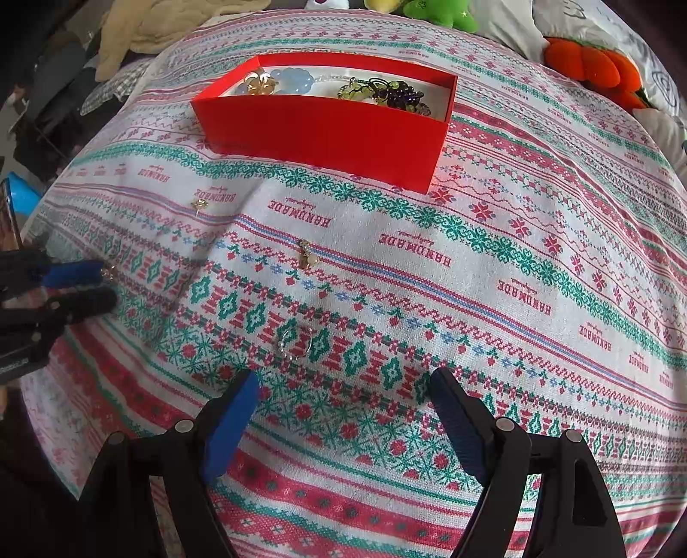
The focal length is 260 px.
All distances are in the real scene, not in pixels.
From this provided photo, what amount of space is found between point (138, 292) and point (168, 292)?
2.7 cm

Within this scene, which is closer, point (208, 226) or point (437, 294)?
point (437, 294)

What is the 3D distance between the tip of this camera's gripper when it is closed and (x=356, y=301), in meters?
0.037

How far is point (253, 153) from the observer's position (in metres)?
0.171

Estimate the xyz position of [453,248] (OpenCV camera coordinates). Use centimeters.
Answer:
(6.1, -3.0, 13.8)

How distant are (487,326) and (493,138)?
0.177m

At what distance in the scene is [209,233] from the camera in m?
0.148

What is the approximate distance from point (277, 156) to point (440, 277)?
14.2cm

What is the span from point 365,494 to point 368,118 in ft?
0.597

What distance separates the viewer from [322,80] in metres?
0.155

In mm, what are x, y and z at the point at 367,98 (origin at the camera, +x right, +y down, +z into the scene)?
(15, -133, 135)

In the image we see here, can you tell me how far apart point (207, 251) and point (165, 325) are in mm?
50

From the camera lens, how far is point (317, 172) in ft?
0.524

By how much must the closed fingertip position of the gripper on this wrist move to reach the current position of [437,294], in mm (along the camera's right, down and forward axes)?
(46, -40, 1)

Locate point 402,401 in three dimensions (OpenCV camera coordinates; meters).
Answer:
(0.026, 0.044, 0.108)

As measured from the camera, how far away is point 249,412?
9.3cm

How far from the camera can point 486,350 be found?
0.398 ft

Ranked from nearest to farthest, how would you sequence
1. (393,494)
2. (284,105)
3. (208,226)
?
1. (393,494)
2. (284,105)
3. (208,226)

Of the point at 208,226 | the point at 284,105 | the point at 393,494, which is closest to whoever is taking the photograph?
the point at 393,494

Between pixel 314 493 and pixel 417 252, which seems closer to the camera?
pixel 314 493

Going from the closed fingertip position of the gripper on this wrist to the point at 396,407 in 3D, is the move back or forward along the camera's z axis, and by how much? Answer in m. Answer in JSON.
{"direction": "back", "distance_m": 0.023}

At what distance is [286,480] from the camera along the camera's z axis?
0.297 ft

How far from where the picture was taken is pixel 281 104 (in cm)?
12.2

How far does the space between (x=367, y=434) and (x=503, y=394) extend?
0.242 ft

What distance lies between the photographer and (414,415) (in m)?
0.105

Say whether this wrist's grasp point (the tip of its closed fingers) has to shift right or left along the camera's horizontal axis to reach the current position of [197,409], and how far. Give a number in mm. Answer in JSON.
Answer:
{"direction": "left", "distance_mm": 73}

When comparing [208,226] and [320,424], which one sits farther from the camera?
[208,226]
